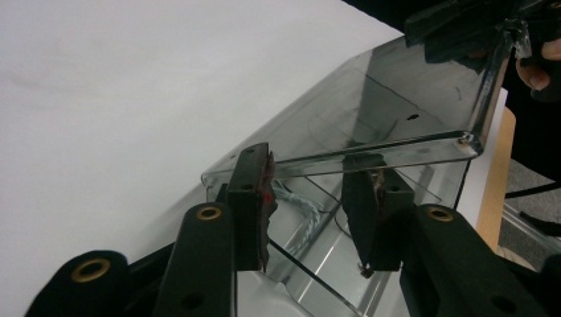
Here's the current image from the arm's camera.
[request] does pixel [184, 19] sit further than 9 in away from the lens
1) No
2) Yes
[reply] 2)
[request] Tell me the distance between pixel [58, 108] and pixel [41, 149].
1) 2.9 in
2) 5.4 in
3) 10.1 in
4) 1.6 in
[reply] 4)
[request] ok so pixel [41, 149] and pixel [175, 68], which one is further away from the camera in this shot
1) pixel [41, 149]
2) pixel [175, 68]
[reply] 2)
